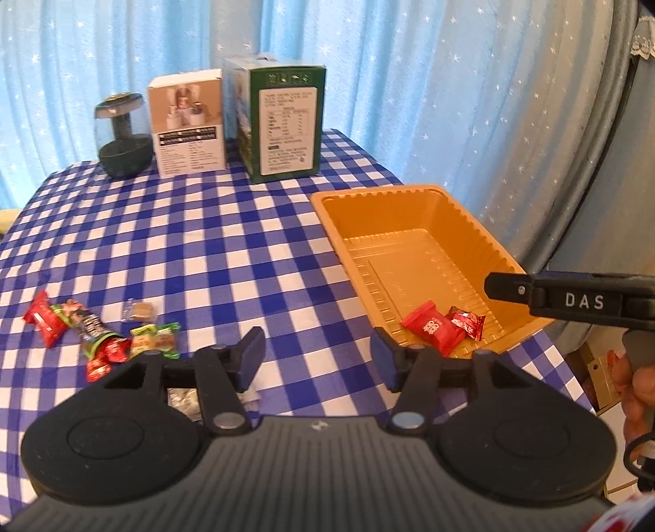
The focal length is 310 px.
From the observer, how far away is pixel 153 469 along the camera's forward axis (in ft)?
0.13

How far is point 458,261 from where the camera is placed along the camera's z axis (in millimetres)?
401

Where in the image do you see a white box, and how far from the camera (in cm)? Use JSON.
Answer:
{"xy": [188, 127], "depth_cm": 47.8}

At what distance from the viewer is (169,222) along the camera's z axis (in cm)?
42.3

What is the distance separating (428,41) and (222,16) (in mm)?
526

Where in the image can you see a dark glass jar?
(121, 135)

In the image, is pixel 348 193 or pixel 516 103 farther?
pixel 516 103

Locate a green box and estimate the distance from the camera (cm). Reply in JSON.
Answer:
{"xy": [283, 123], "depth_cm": 45.9}

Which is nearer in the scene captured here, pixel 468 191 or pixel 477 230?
pixel 477 230

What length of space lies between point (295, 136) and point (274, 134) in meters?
0.04

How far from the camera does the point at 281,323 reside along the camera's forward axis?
32.0 centimetres

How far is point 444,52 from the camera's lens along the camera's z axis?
63.7 cm

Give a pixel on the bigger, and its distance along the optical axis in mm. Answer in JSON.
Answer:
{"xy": [467, 323], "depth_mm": 313}

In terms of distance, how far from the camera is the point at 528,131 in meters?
0.83

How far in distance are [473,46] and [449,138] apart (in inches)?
12.06

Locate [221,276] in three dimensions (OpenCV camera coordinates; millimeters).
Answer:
(-118, 22, 358)

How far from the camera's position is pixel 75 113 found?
2.105ft

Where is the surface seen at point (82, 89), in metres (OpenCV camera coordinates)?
(-0.705, -0.506, 0.595)

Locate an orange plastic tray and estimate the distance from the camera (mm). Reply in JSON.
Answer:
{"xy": [459, 213], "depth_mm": 399}

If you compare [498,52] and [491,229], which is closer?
[498,52]

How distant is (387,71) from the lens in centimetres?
71.4

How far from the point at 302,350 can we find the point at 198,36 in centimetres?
83.0
